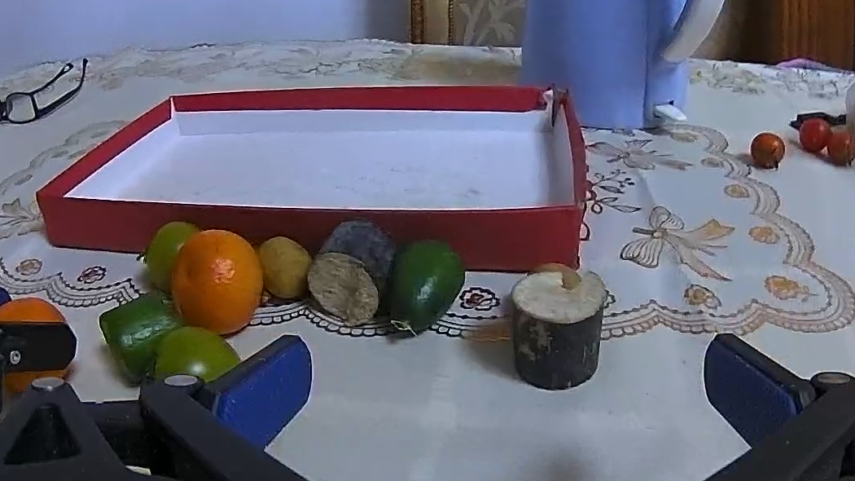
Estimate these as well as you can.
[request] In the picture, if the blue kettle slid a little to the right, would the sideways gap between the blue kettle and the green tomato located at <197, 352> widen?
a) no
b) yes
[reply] b) yes
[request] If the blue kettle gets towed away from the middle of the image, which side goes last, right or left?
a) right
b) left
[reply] b) left
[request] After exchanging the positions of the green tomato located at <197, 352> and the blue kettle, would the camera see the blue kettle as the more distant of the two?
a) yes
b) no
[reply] b) no
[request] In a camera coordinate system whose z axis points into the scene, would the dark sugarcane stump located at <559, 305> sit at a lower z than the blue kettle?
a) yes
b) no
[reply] a) yes
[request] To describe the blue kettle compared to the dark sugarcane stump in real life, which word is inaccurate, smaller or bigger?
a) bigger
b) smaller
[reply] b) smaller
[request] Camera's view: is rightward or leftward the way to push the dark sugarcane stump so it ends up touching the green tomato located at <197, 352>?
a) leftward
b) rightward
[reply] a) leftward
